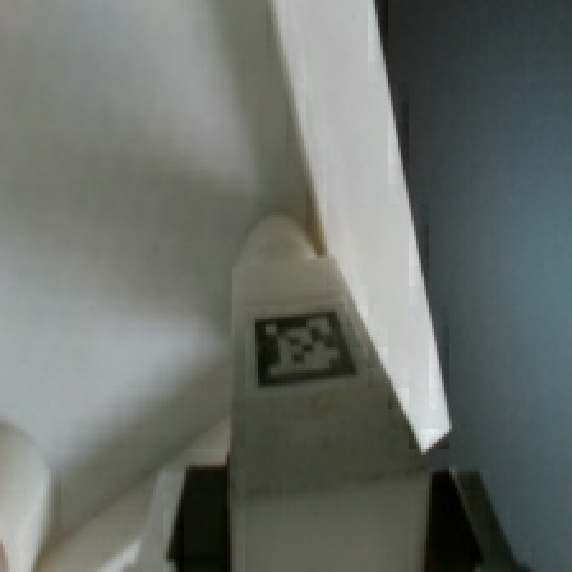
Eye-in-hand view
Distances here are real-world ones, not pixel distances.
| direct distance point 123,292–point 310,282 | 82 mm. |
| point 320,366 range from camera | 80 mm. |
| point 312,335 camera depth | 86 mm. |
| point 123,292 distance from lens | 148 mm. |
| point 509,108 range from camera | 155 mm. |
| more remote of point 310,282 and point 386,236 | Point 386,236. |
